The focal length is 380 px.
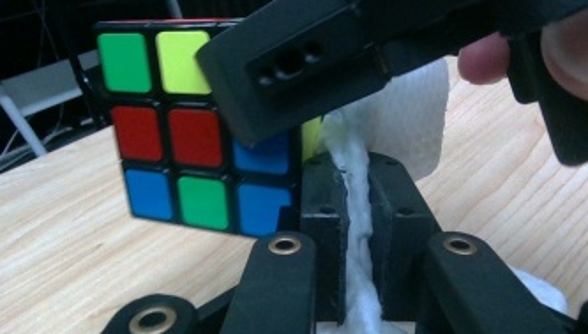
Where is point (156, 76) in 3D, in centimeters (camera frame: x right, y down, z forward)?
(-4.5, -3.0, 12.9)

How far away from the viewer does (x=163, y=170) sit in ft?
0.47

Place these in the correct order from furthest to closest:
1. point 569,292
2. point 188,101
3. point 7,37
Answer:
point 7,37 → point 569,292 → point 188,101

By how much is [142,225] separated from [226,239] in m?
0.07

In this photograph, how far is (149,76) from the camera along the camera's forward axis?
130 millimetres

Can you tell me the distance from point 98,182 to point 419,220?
0.32 meters

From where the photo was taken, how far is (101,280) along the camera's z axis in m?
0.24

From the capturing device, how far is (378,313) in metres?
0.08

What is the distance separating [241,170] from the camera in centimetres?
13.2

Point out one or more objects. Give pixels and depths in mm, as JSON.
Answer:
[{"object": "cube", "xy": [170, 149], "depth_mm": 139}, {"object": "white wipe", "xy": [355, 253], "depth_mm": 87}]

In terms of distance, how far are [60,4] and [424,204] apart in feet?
3.60

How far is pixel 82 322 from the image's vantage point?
21.5 centimetres

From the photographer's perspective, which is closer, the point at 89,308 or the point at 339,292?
the point at 339,292

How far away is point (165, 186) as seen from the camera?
0.15 meters

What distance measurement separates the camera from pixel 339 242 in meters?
0.08

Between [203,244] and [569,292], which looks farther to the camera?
[203,244]

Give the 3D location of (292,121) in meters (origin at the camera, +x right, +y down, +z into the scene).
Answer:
(0.000, -0.012, 0.105)

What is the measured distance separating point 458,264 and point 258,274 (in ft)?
0.12
